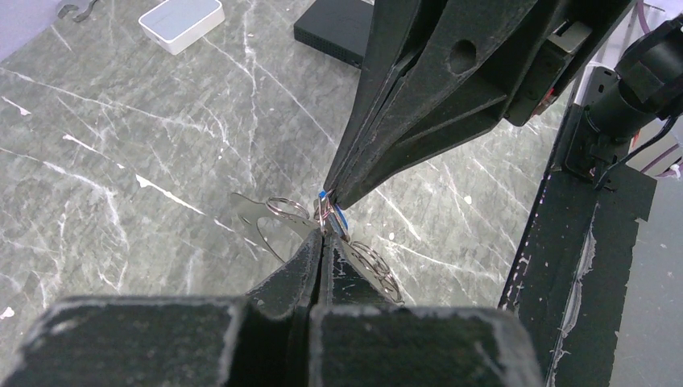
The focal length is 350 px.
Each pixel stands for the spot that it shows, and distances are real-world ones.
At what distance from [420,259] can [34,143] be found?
0.482m

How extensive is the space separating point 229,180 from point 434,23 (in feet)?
1.140

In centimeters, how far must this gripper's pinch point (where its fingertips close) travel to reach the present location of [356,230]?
24.8

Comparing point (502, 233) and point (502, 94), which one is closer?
point (502, 94)

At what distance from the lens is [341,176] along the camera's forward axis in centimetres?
14.2

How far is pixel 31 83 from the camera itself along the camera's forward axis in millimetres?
455

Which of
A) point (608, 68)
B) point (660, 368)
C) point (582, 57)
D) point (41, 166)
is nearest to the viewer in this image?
point (582, 57)

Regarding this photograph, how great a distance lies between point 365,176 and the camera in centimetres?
13.8

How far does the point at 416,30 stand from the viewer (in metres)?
0.106

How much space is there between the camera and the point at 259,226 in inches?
15.40

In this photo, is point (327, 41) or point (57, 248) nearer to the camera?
point (57, 248)

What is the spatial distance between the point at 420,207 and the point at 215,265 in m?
0.240

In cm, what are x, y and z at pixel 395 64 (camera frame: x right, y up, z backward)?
(1.8, 4.3, -11.3)

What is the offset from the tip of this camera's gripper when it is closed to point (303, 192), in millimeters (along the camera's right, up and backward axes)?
(-38, 21, -262)

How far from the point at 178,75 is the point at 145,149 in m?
0.119

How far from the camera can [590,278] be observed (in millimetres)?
382

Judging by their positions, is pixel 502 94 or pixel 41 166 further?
pixel 41 166

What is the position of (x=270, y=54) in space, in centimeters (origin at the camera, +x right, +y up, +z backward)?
(-10.1, 20.2, -49.5)

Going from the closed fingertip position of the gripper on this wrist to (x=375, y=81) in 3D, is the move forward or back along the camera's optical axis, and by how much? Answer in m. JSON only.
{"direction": "back", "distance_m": 0.030}

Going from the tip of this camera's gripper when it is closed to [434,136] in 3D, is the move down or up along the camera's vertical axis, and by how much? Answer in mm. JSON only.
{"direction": "up", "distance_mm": 43}

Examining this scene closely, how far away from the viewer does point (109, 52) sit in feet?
1.583

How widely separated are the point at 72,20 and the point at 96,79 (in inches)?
4.89

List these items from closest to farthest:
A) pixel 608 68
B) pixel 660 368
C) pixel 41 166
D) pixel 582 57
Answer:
1. pixel 582 57
2. pixel 660 368
3. pixel 41 166
4. pixel 608 68

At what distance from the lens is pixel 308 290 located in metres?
0.084

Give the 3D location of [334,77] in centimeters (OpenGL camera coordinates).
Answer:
(-0.8, 16.4, -48.4)

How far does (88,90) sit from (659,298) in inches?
28.82

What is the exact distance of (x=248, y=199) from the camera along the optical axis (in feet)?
1.320
